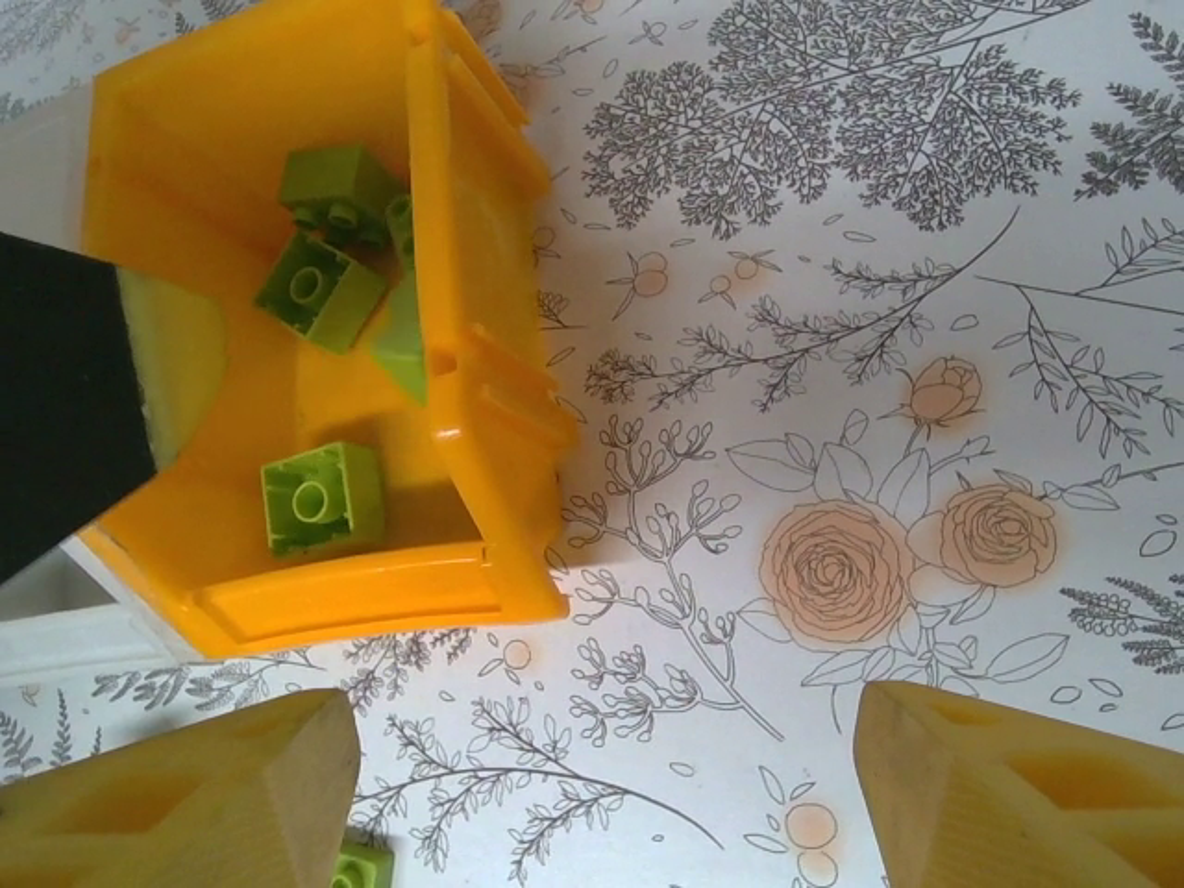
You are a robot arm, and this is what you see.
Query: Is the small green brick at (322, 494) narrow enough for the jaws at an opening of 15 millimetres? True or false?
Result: False
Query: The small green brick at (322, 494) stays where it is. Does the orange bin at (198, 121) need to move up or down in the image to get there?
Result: Down
